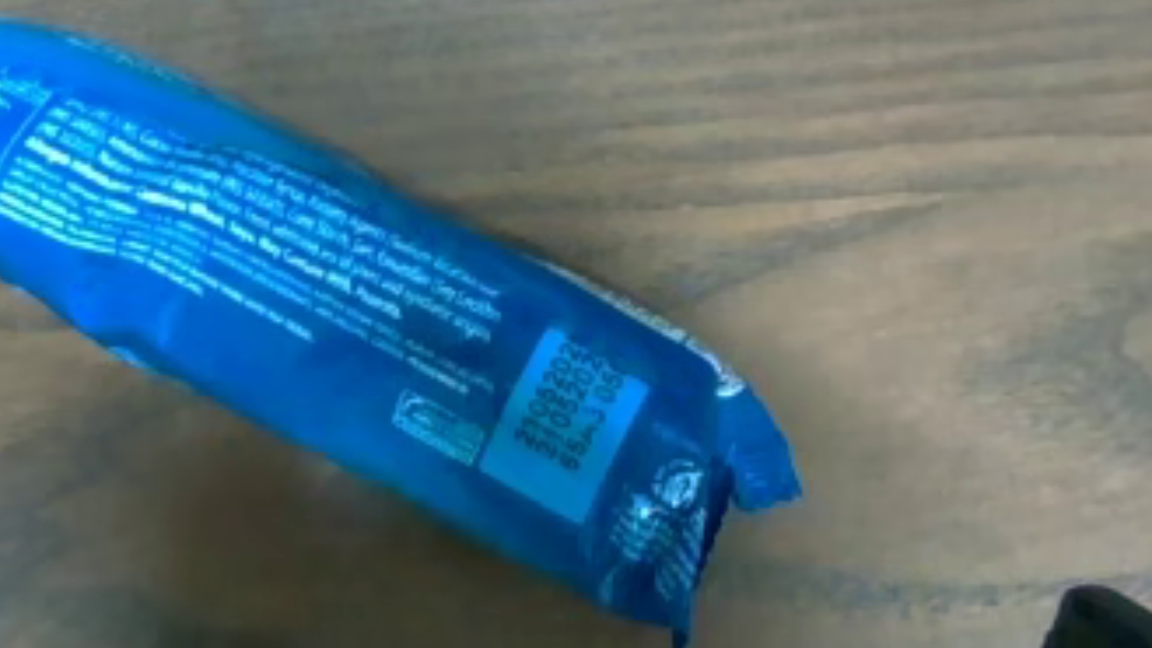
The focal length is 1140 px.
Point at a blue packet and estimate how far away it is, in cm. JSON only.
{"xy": [201, 236], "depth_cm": 17.6}
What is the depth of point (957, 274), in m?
0.215
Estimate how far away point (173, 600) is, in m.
0.190
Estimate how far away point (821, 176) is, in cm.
22.3
